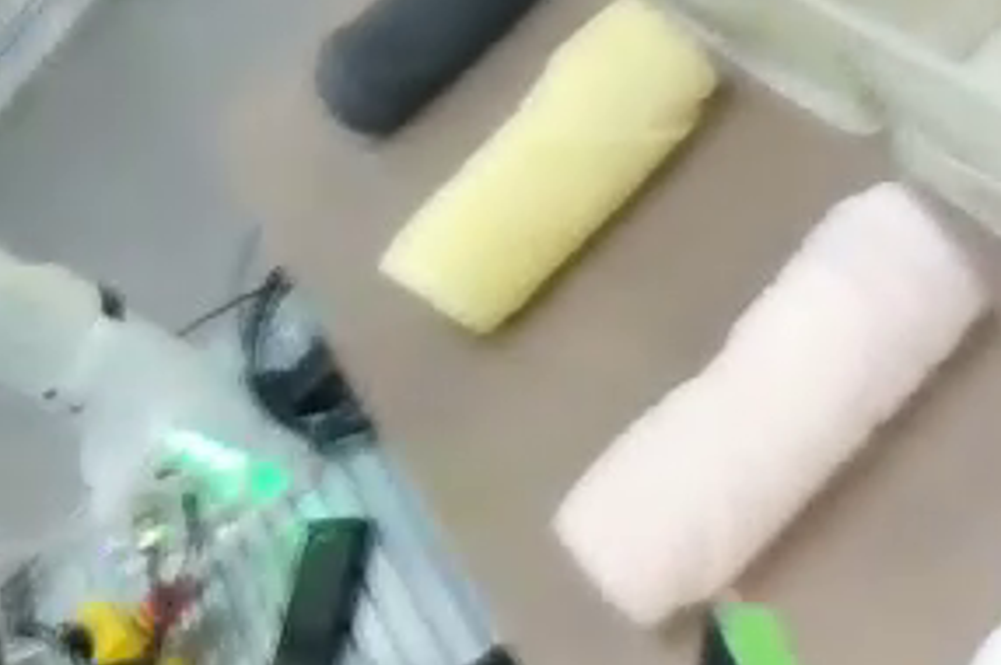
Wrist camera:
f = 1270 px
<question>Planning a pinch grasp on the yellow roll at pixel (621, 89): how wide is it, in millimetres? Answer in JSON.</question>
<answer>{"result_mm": 81}</answer>
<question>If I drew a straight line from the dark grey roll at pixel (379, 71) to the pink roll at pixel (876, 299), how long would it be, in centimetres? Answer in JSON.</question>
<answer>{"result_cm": 48.3}</answer>
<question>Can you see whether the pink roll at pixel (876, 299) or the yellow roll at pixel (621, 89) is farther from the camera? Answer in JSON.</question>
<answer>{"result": "yellow roll"}</answer>
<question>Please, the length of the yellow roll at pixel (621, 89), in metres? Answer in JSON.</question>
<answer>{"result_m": 0.216}</answer>
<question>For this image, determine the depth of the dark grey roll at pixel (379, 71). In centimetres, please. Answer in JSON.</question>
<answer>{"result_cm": 91.9}</answer>
